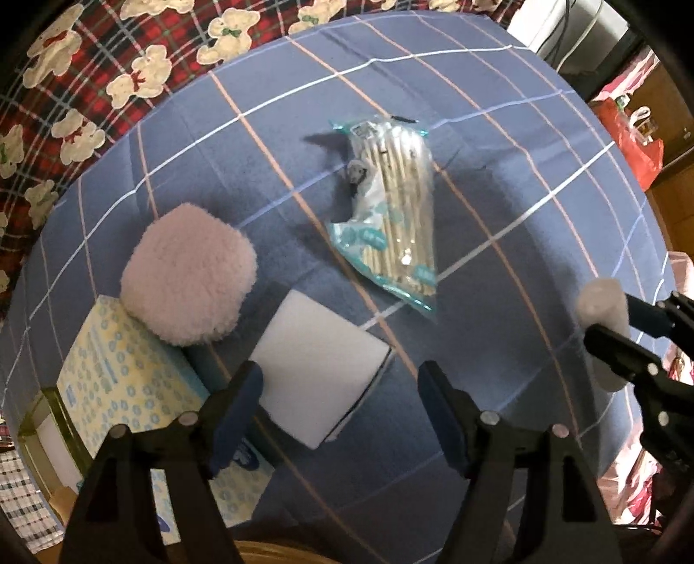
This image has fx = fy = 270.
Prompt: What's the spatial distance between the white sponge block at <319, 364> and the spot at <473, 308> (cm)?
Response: roughly 9.5 centimeters

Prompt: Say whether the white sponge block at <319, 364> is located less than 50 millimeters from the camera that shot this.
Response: no

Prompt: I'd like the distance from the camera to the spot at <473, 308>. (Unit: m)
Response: roughly 0.140 meters

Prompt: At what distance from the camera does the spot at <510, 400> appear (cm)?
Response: roughly 13.3 centimeters

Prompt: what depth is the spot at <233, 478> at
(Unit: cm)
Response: roughly 9.2 centimeters

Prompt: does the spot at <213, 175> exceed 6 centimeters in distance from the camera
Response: yes

